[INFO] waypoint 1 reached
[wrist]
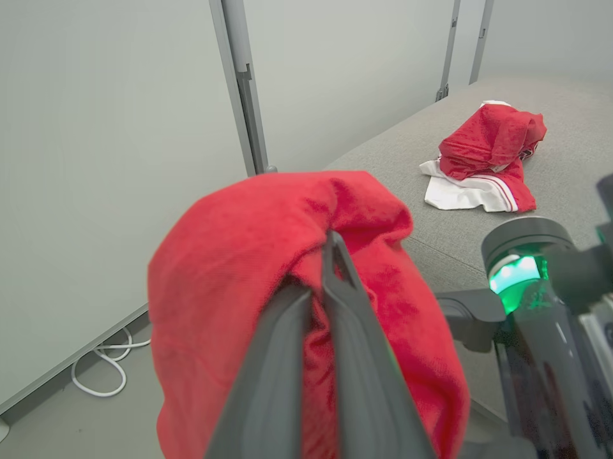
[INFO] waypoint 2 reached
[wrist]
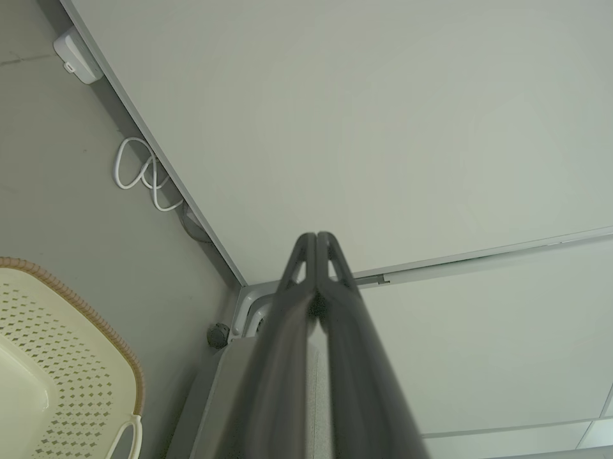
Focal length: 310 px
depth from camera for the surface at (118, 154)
~69.1 cm

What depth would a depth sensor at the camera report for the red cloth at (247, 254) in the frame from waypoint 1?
~8.1 cm

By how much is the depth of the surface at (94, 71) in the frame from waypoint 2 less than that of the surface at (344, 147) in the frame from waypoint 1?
43.1 cm

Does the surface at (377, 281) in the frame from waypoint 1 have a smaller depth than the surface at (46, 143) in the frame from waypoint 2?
Yes

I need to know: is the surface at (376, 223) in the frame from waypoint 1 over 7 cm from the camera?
Yes

